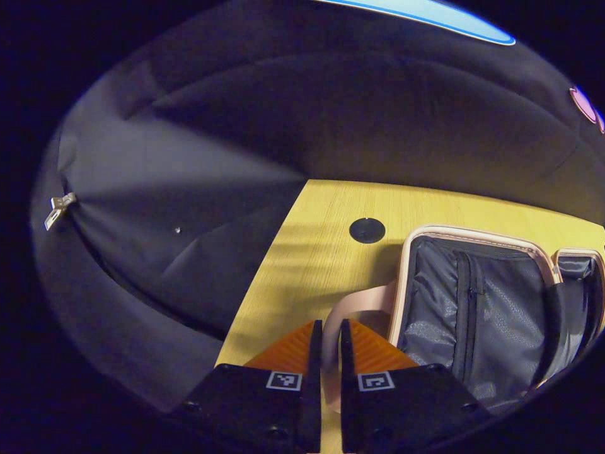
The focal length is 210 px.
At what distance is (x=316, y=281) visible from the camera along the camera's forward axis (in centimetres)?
24.7

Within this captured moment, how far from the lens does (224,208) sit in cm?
35.0

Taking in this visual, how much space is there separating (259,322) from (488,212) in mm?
432

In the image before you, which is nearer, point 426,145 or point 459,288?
point 459,288

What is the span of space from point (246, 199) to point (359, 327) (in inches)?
11.91

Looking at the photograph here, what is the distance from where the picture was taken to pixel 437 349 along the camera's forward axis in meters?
0.116

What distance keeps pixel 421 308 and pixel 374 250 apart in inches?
4.93

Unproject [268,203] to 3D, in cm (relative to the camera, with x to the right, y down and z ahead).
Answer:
(-6.5, -4.8, 36.9)

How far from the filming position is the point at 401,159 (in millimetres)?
254

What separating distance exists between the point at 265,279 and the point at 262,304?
3.9 cm

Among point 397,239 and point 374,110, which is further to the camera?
point 397,239

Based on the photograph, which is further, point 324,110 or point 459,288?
point 324,110

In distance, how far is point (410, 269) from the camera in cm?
17.1

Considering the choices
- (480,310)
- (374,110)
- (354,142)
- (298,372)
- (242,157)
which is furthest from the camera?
(242,157)

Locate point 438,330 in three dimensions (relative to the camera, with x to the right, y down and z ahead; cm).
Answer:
(11.7, 10.6, 12.7)

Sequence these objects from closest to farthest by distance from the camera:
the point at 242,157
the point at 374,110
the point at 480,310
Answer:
the point at 480,310 → the point at 374,110 → the point at 242,157

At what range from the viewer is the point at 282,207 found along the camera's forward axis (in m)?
0.380

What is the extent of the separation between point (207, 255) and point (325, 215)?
251 mm

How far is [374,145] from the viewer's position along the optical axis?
0.242 metres

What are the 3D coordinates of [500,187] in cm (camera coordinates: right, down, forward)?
(34.2, -8.5, 22.0)

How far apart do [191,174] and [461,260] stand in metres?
0.404

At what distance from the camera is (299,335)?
109 mm

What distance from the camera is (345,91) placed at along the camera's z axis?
17.2 cm
